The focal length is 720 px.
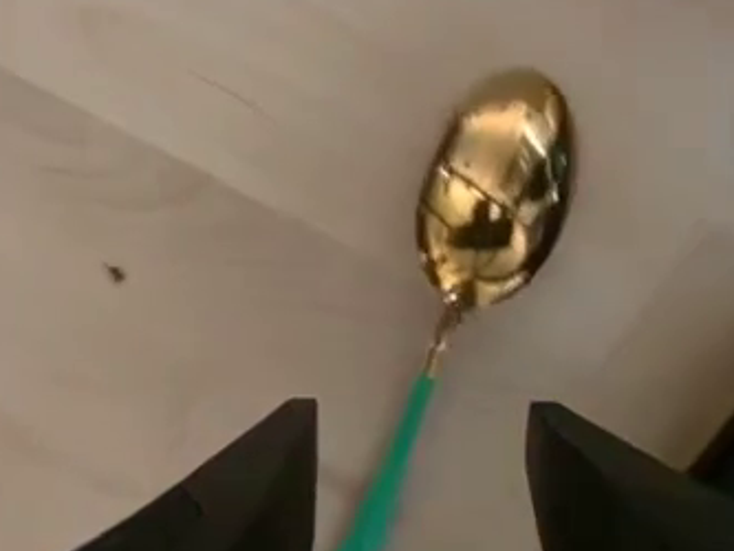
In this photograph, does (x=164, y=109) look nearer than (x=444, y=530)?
Yes

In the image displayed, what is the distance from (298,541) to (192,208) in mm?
125

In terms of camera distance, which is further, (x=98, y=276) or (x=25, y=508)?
(x=25, y=508)

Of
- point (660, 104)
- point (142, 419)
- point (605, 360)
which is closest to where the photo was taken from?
point (660, 104)

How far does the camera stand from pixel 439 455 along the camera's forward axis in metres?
0.212

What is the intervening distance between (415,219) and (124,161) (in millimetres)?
80

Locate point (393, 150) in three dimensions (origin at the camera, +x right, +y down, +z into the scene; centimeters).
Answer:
(0.7, -3.1, 18.2)

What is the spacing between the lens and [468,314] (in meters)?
0.195

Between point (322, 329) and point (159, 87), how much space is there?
0.078 meters

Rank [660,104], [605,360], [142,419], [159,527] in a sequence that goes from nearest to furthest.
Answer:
[159,527] < [660,104] < [605,360] < [142,419]

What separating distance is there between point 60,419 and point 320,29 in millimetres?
143

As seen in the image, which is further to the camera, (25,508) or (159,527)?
(25,508)

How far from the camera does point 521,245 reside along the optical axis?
172mm

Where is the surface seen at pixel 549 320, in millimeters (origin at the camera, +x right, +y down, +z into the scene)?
(49, 12, 193)

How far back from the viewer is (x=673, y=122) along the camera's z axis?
17.3 centimetres

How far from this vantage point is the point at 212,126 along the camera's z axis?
185 mm

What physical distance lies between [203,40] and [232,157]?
29mm

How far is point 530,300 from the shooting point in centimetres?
19.2

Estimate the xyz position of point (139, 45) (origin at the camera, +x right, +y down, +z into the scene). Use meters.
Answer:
(-0.057, -0.058, 0.180)

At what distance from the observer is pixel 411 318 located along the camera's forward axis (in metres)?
0.198

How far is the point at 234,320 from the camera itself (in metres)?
0.204

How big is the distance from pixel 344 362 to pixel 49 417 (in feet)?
0.320

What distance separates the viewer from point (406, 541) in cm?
22.3
